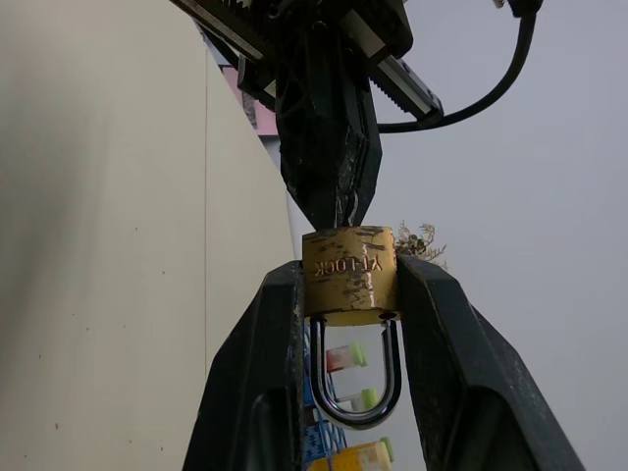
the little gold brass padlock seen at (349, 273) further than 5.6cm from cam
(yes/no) yes
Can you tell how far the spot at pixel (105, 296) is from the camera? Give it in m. about 0.265m
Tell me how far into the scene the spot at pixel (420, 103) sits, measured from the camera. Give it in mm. about 155mm
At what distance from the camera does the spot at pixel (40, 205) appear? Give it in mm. about 235mm
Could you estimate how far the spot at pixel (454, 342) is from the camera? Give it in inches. about 2.5in
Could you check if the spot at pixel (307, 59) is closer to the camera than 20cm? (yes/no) yes
